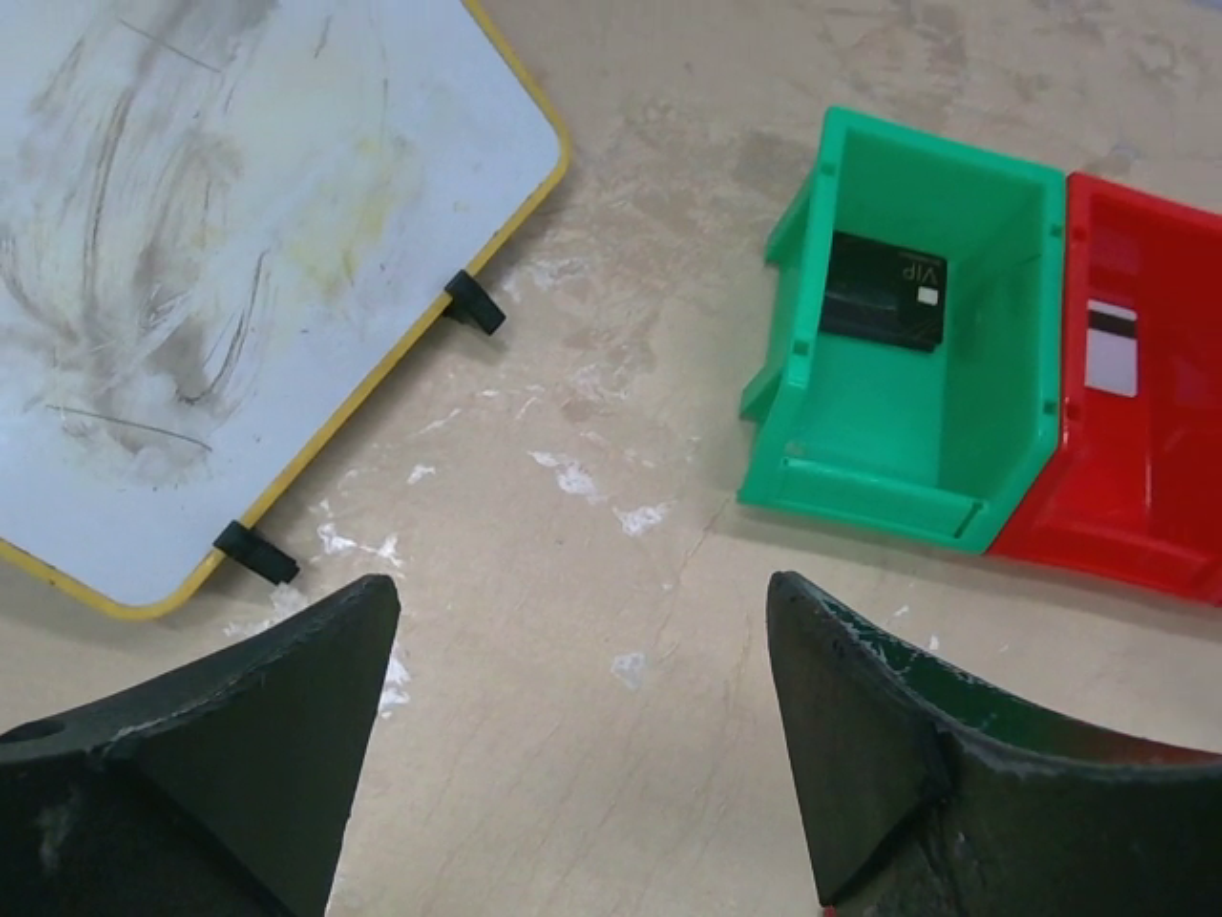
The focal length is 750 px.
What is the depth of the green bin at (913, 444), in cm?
34.8
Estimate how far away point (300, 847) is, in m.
0.101
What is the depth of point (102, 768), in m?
0.062
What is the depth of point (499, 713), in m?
0.329
